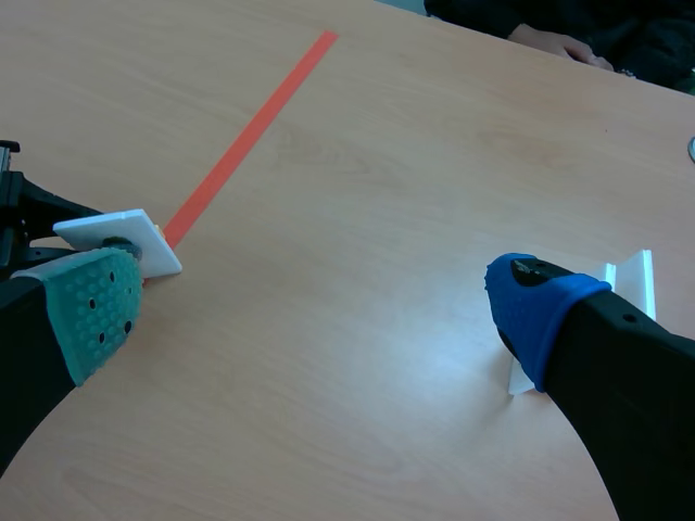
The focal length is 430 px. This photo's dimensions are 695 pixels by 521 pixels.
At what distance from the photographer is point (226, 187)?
411 millimetres

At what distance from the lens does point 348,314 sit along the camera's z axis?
1.167 ft

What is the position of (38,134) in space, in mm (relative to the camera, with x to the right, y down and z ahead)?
(-324, -128, 429)

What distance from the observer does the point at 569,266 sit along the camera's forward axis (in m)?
0.39

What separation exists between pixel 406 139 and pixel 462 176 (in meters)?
0.07

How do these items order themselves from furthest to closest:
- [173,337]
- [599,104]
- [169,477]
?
[599,104] → [173,337] → [169,477]

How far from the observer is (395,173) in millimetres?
434

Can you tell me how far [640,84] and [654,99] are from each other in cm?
2.9

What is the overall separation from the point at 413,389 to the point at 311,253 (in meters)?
0.14

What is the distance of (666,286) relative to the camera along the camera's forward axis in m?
0.39

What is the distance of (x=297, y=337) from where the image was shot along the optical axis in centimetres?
34.3

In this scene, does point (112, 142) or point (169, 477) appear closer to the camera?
point (169, 477)

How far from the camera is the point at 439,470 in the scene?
303mm

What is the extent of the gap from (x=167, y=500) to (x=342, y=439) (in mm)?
123

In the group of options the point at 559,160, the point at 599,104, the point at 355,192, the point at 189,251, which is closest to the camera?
the point at 189,251

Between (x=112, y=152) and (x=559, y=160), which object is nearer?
(x=112, y=152)

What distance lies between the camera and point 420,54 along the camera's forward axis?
53.3 centimetres

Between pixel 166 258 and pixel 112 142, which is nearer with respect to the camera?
pixel 166 258

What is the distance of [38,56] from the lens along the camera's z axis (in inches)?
19.18

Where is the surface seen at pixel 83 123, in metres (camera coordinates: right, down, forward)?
(-0.284, -0.142, 0.440)

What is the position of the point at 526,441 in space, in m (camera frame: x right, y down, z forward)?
(0.129, 0.138, 0.316)

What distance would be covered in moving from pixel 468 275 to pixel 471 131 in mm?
182

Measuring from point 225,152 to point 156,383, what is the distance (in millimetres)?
233
